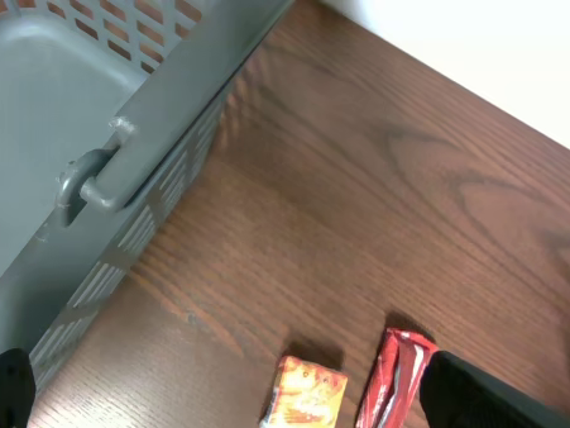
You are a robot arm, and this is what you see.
(1) Work out how much the end effector should move sideways and vertically to point at the orange box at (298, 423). Report lengths in centimeters. Number only. Positive means left and down.
Solution: -5.8, 20.7
(2) Does reaching the grey basket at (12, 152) mean moving the hand left or right?
Solution: left
(3) Tell me the along-axis distance from the gripper's tips to the orange box. Report lengths in centimeters. Number only.
Solution: 15.1
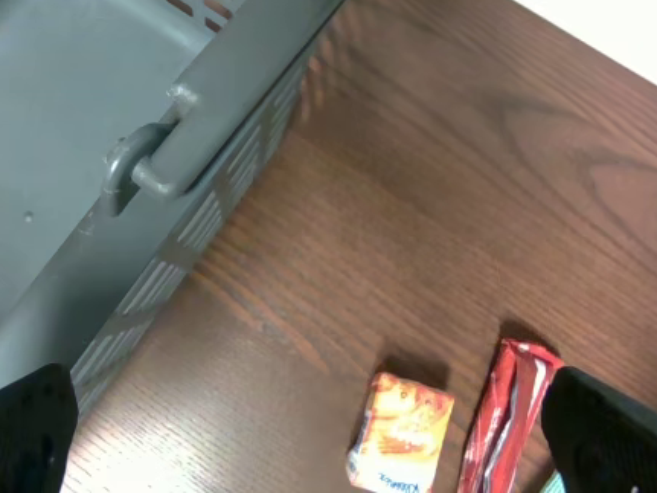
(4) Work out how much the end effector should move sideways and vertically to point at the orange packet at (395, 454). Report lengths in centimeters. Number only. Positive means left and down.
Solution: -5.9, 20.7
(5) Does reaching the grey basket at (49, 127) mean moving the hand left or right?
Solution: left
(6) Tell me the along-axis distance from the gripper's tips to the red packet at (526, 365). Report lengths in centimeters. Number only.
Solution: 19.6
